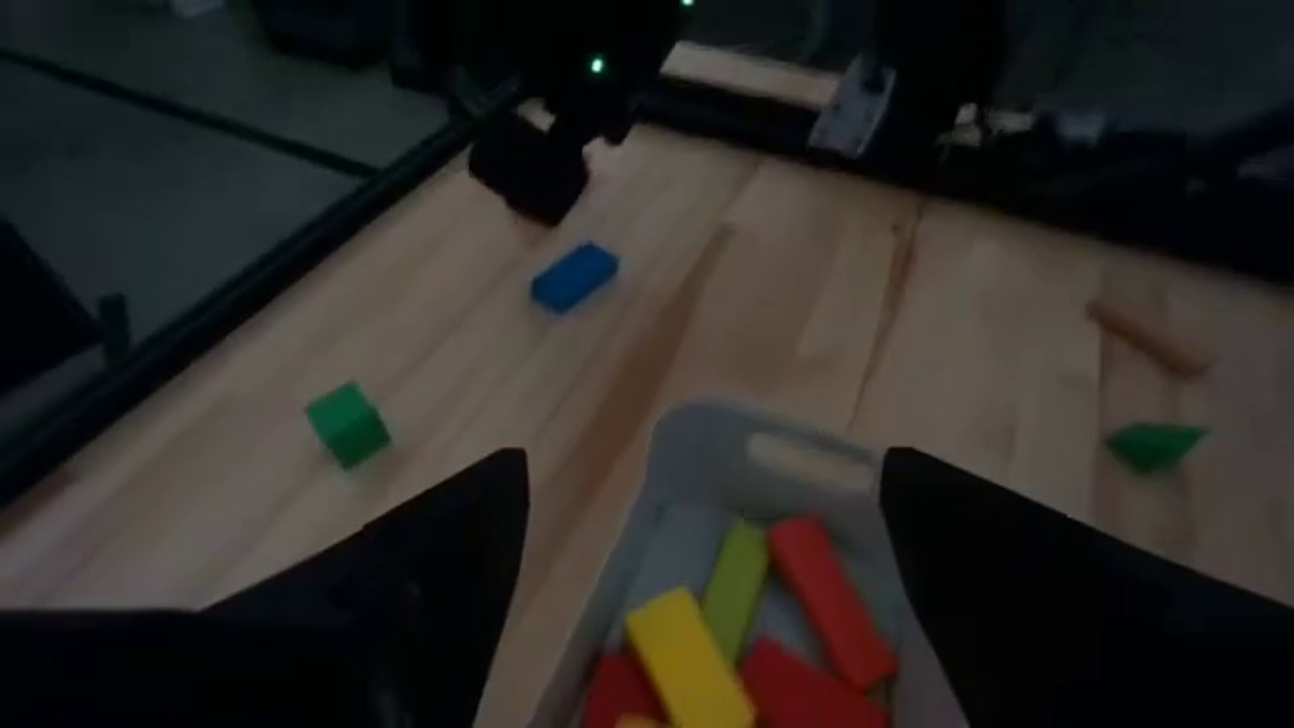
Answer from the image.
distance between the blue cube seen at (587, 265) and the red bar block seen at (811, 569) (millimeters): 256
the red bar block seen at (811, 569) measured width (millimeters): 24
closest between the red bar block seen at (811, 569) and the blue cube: red bar block
